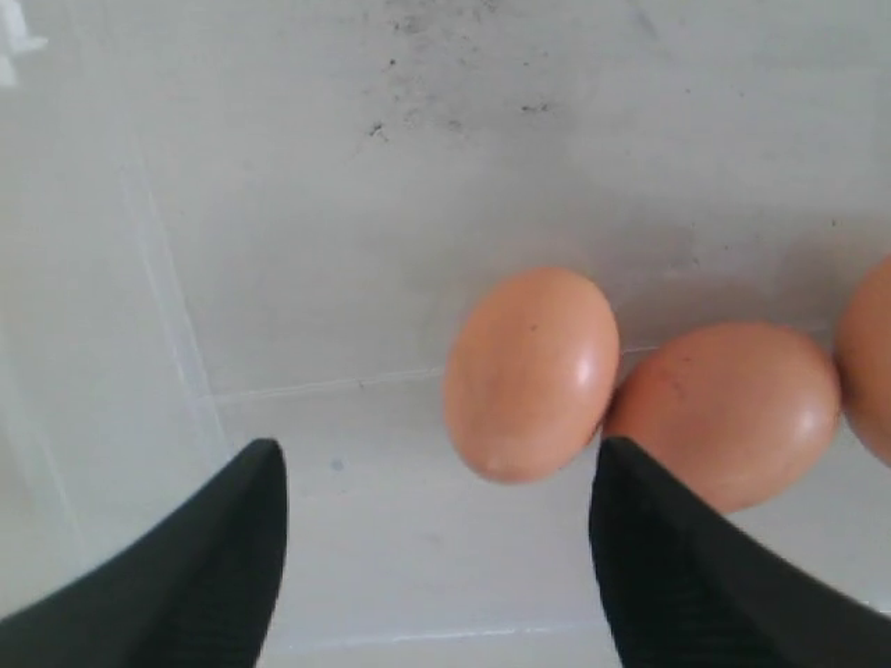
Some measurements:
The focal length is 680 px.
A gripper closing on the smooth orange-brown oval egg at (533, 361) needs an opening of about 1.6 inches.
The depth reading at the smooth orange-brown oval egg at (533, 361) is 6.3 inches.
